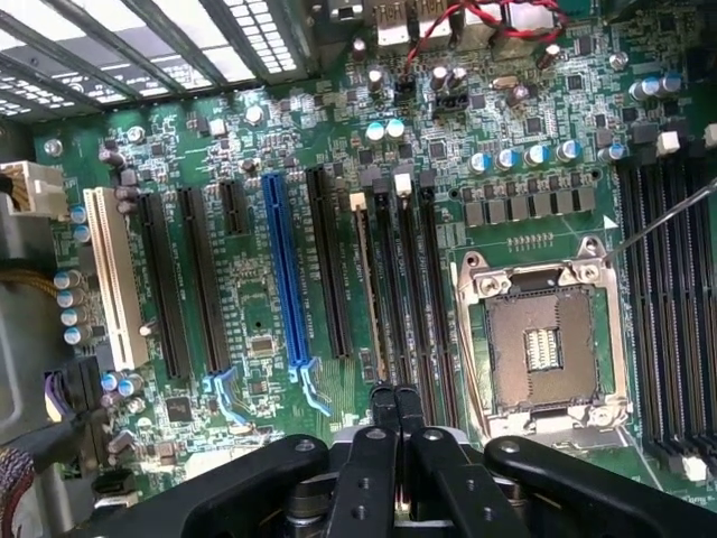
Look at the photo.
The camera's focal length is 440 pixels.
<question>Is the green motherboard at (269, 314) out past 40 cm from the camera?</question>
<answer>nope</answer>
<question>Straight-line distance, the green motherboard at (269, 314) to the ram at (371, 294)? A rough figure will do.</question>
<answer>5 cm</answer>
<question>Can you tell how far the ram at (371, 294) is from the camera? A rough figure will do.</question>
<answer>21 cm</answer>
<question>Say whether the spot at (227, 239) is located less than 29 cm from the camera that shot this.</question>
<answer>yep</answer>
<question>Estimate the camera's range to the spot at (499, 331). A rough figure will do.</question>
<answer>21 cm</answer>
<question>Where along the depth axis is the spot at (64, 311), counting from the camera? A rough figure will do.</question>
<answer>22 cm</answer>
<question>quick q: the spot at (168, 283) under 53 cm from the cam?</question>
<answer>yep</answer>
